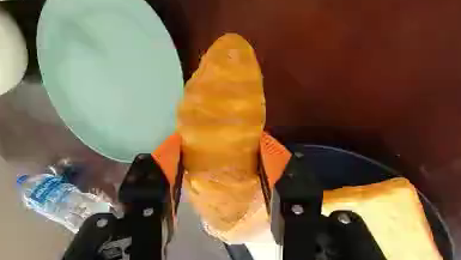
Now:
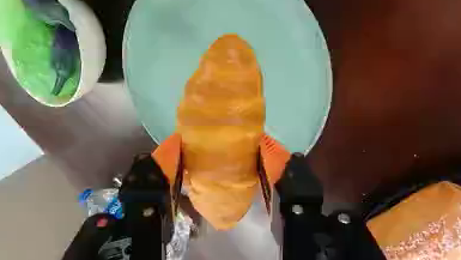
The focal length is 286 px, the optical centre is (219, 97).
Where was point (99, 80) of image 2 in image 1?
[24, 78]
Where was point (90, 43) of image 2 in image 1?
[5, 47]
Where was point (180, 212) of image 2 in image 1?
[97, 192]
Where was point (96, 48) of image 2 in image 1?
[13, 51]
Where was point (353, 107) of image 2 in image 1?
hidden
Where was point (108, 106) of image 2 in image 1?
[31, 100]
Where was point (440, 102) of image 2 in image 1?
hidden
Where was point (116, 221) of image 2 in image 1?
on the gripper
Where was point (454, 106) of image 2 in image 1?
[269, 94]
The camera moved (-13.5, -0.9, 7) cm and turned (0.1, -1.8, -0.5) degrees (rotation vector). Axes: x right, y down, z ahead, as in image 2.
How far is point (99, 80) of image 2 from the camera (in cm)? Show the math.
Match in image 1: (24, 78)
Lens distortion: small
Corrected for the turn = (24, 78) rotated by (-0.1, 1.8, 0.5) degrees = (37, 77)
Parallax in x = 37 − 99 = -62 px
Pixels from centre = 37 − 219 = -182 px
Depth = (focal length × move right − pixels from centre × move ahead) / parallax = (286 × (-13.5) − (-182) × 7) / (-62) = (-3861 − (-1274)) / (-62) = -2587 / (-62) = 41.7 cm
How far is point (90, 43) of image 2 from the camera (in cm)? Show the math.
Match in image 1: (5, 47)
Lens distortion: small
Corrected for the turn = (5, 47) rotated by (-0.1, 1.8, 0.5) degrees = (19, 47)
Parallax in x = 19 − 90 = -71 px
Pixels from centre = 19 − 219 = -200 px
Depth = (focal length × move right − pixels from centre × move ahead) / parallax = (286 × (-13.5) − (-200) × 7) / (-71) = (-3861 − (-1400)) / (-71) = -2461 / (-71) = 34.7 cm
